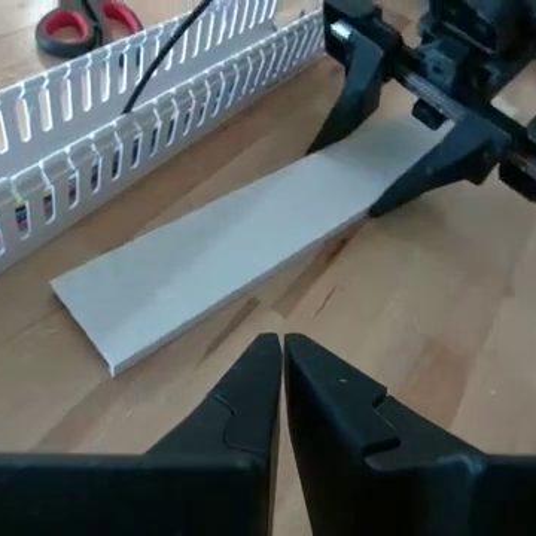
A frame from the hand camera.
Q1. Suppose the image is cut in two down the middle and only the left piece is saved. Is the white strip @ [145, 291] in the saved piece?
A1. yes

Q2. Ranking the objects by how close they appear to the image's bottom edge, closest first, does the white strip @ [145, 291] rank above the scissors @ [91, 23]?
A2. yes

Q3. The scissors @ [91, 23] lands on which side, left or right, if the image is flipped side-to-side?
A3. right

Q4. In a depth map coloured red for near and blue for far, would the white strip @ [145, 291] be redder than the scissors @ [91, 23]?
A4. yes

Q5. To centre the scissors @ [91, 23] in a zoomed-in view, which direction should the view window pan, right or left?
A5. left

